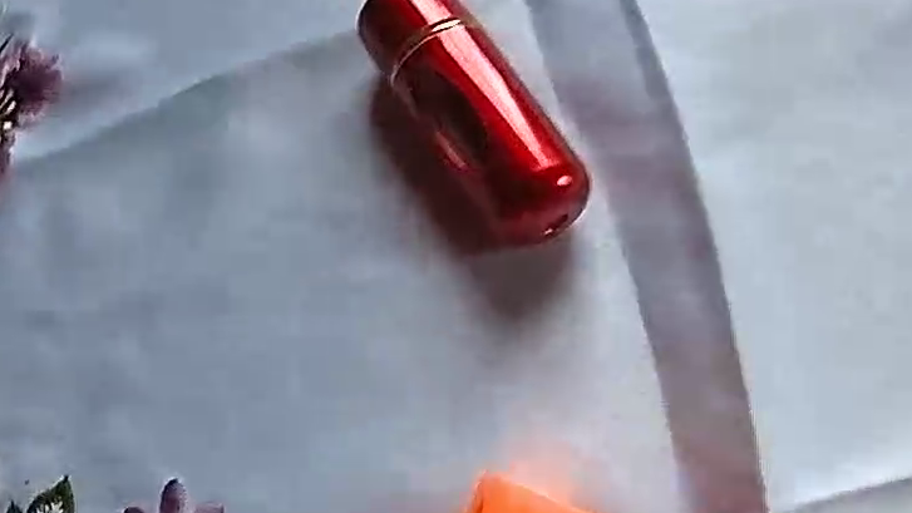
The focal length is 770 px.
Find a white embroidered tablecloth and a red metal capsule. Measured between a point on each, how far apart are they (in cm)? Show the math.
White embroidered tablecloth: pixel (847, 117), depth ≈ 17.0 cm
Red metal capsule: pixel (471, 108), depth ≈ 16.0 cm
Difference in the image plane ≈ 9.6 cm
Depth difference = 17.0 - 16.0 = 1.0 cm
Straight-line distance = √(difference in the image plane² + depth difference²) = √(9.6² + 1.0²) = 9.7 cm
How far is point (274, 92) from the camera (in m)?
0.192
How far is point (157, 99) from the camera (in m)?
0.198
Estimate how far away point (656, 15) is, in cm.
18.2
